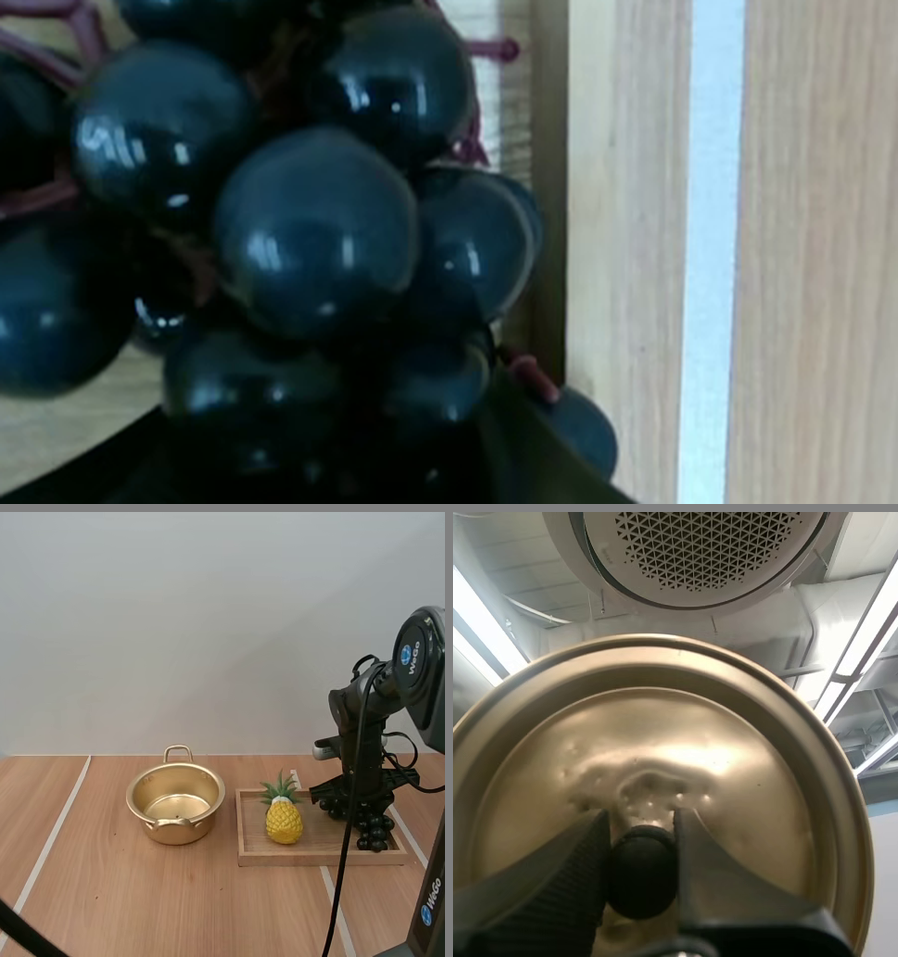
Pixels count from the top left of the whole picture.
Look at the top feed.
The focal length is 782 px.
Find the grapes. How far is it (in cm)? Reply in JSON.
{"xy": [290, 209], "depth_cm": 7.2}
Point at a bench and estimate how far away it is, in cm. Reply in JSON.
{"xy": [893, 201], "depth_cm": 17.1}
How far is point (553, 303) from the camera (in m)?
0.13
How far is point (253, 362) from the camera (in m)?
0.08
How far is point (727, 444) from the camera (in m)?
0.17
